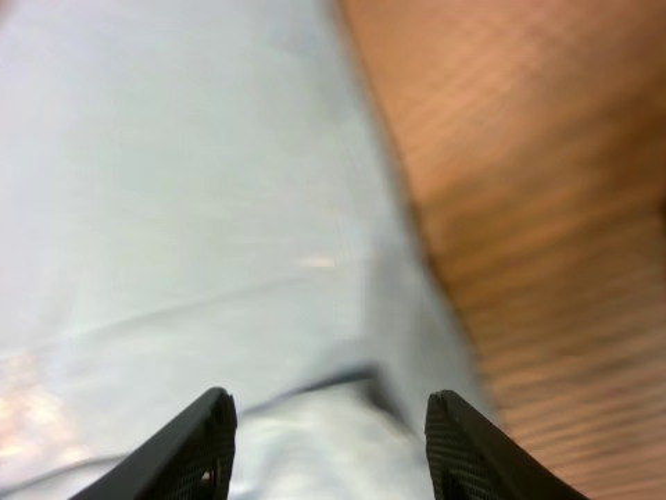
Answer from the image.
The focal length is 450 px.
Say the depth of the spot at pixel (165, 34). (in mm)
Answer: Estimated at 154 millimeters.
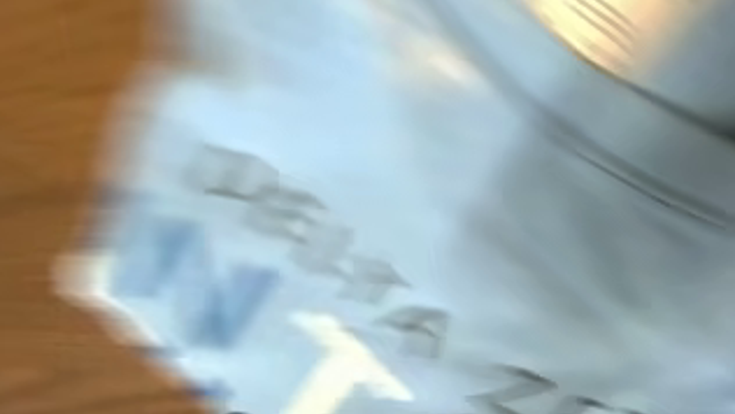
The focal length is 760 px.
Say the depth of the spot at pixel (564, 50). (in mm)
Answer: Estimated at 174 millimeters.
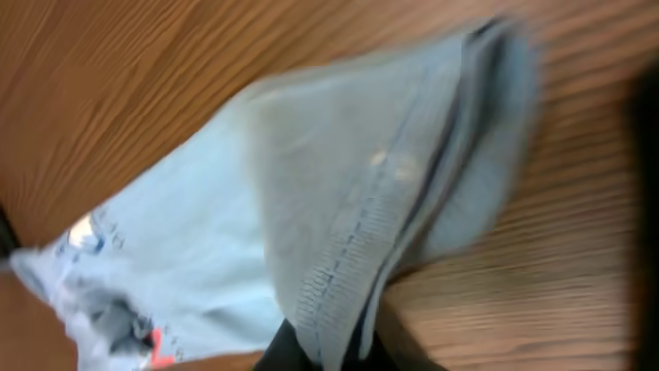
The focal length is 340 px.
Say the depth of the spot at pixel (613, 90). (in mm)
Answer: Estimated at 147 millimeters.
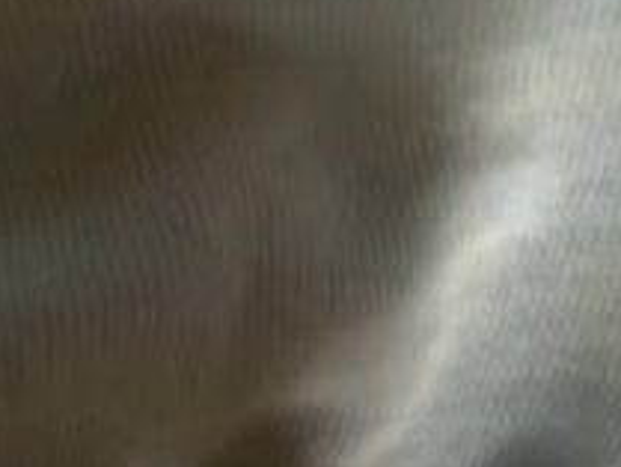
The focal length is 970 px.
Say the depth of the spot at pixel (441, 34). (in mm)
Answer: Estimated at 70 millimeters.
